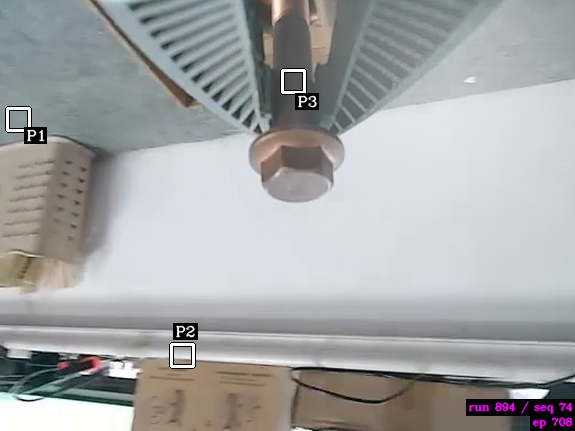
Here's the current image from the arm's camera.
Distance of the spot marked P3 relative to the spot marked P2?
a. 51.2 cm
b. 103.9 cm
a
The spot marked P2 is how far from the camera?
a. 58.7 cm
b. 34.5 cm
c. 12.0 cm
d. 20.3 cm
a
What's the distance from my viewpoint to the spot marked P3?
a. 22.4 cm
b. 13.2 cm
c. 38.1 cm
b
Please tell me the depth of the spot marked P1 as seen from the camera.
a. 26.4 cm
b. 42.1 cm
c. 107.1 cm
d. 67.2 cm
d
